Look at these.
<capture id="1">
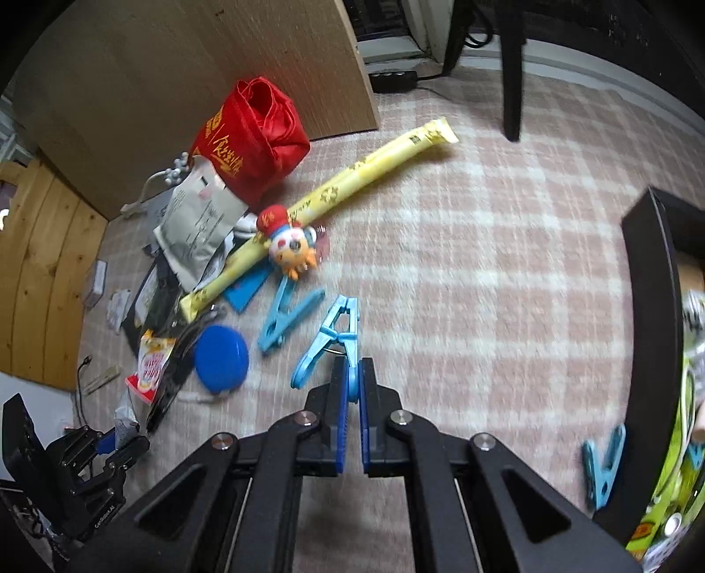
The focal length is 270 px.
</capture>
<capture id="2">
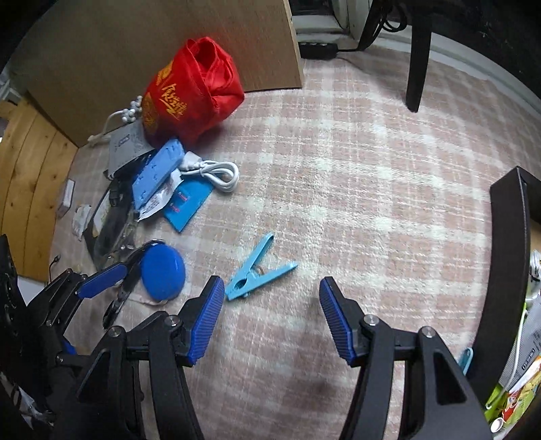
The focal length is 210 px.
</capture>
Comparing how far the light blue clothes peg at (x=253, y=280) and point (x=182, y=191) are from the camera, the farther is point (x=182, y=191).
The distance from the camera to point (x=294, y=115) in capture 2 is 17.1 centimetres.
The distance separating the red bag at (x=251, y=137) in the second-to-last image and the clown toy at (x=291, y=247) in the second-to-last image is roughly 8.4 centimetres.
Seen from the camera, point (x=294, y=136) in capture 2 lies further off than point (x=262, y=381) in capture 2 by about 3.6 centimetres.
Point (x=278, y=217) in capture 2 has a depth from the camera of 15.5 centimetres.
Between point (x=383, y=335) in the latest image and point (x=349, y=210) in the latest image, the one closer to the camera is point (x=383, y=335) in the latest image.
